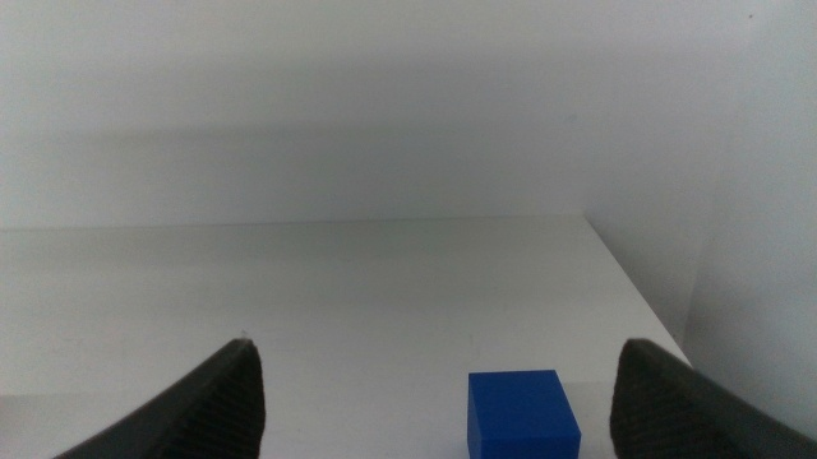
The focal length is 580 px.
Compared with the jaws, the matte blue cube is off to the right.
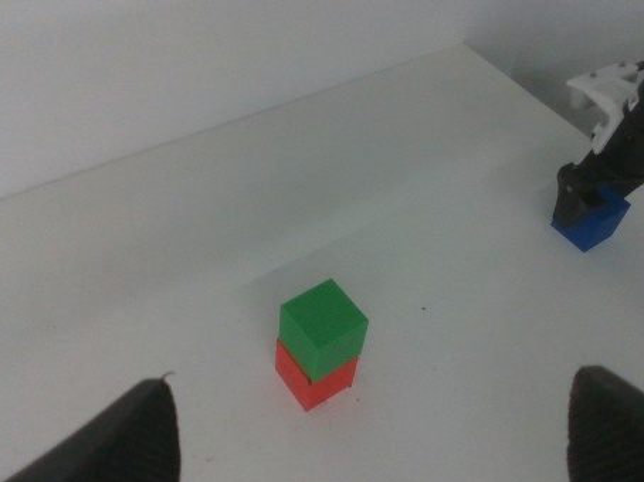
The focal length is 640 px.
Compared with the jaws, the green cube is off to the left.
